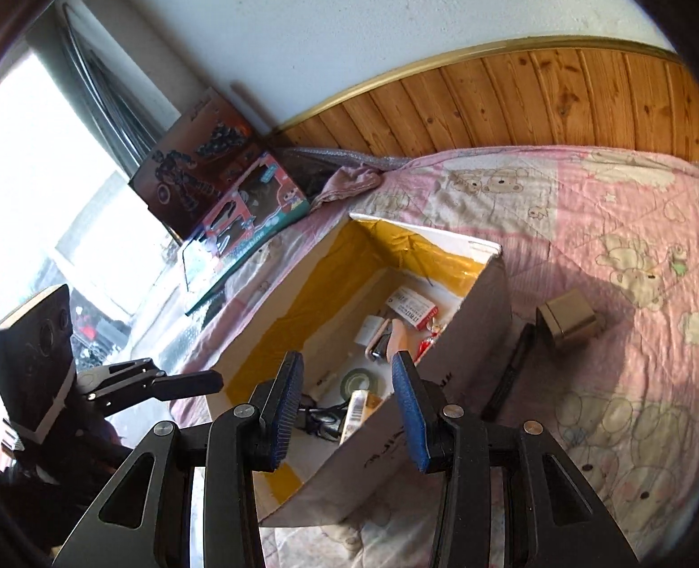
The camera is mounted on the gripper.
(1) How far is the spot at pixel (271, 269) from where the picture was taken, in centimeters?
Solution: That's 63.4 centimeters.
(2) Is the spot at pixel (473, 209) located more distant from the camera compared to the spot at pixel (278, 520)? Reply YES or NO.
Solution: YES
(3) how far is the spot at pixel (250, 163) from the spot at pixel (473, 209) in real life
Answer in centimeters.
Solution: 69.6 centimeters or so.
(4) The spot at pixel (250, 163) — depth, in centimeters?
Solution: The spot at pixel (250, 163) sits about 79.0 centimeters away.
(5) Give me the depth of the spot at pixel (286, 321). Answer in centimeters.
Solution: Somewhere near 36.8 centimeters.
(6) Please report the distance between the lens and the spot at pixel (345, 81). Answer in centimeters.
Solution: About 51.9 centimeters from the camera.
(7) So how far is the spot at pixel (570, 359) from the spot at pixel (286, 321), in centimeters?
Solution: Somewhere around 35.1 centimeters.
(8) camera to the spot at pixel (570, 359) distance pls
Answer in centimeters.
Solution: I'd say 20.6 centimeters.
